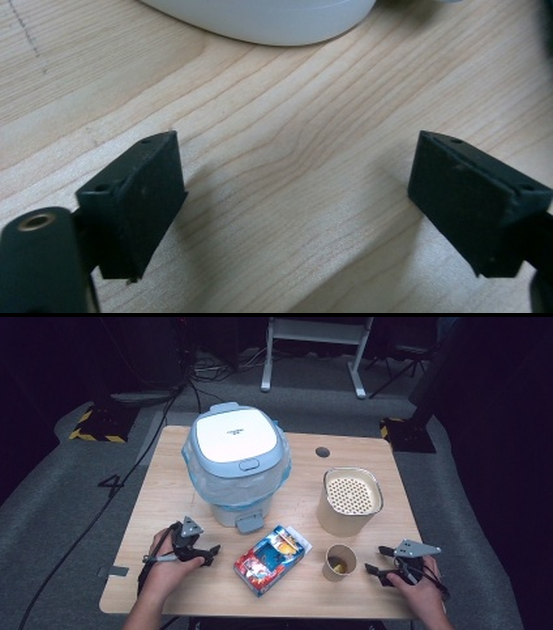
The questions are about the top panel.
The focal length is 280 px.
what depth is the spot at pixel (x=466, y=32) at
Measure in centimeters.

Depth: 13.0 cm.

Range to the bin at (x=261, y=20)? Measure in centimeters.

That's 11.2 cm.

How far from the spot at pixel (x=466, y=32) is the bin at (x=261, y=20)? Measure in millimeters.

Around 96 mm, point to point.

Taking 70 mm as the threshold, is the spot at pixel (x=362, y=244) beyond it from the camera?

yes

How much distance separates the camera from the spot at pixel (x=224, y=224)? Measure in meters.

The spot at pixel (x=224, y=224) sits about 0.095 m away.

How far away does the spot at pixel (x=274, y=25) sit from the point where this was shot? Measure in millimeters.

113 mm, roughly.

